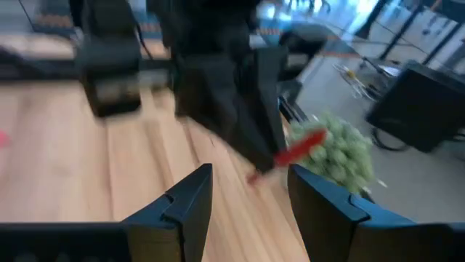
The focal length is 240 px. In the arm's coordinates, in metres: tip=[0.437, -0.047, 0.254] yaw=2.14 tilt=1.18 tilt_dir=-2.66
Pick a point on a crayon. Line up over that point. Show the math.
Crayon: at (291, 154)
Where the gripper would land: below the picture
Gap right in the picture ~ 0.023 m
Gap up in the picture ~ 0.019 m
Picture right, in the arm's axes = (cos(yaw), sin(yaw)) = (cos(2.14), sin(2.14)) = (-0.539, 0.842)
Picture up, in the arm's axes = (-sin(yaw), cos(yaw)) = (-0.842, -0.539)
Move = gap right * picture right + gap up * picture up = 0.023 * (-0.539, 0.842) + 0.019 * (-0.842, -0.539) = (-0.028, 0.009) m
Goal = tip + move = (0.437, -0.047) + (-0.028, 0.009) = (0.409, -0.038) m
Distance to move = sqrt((-0.028)**2 + 0.009**2) = 0.029 m
Lined up before moving (within 0.02 m)? 0.029 >= 0.02, so no
